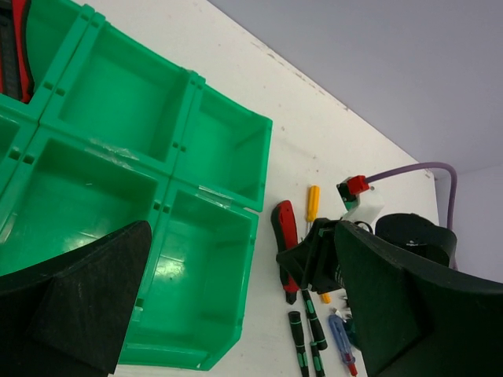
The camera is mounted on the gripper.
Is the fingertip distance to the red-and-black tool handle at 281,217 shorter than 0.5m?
Yep.
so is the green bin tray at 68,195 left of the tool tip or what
Yep.
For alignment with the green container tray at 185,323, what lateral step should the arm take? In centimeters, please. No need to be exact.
7 to the left
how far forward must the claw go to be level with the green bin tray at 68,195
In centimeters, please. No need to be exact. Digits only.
12
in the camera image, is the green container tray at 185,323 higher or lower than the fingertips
Lower.
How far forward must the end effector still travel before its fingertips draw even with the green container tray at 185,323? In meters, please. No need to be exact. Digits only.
0.03
